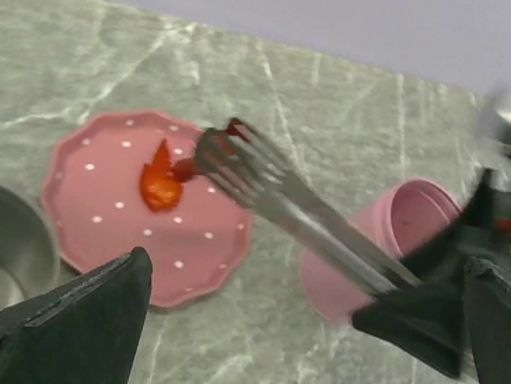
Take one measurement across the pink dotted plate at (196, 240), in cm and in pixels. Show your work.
Real size ≈ 19.0 cm
Edges: (88, 120), (191, 297)
Size in pixels = √((191 − 88)² + (297 − 120)²) = 205 px
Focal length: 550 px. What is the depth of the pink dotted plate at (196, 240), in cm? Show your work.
Depth = focal length × real size ÷ size in pixels = 550 × 19.0 ÷ 205 = 51.0 cm
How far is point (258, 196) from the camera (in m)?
0.35
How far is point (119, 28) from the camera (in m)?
0.59
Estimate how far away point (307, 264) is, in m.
0.60
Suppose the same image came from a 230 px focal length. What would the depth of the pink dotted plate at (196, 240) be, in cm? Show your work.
Depth = focal length × real size ÷ size in pixels = 230 × 19.0 ÷ 205 = 21.3 cm
